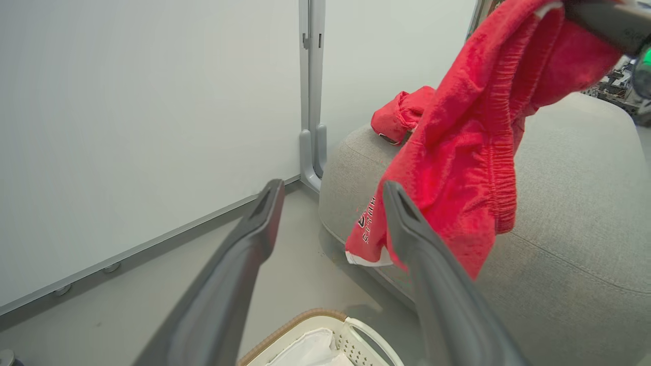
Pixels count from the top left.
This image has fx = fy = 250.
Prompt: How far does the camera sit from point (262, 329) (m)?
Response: 0.540

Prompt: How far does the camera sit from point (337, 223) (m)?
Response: 0.577

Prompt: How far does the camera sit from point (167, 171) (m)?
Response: 0.572

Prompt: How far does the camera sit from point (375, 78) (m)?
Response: 0.890

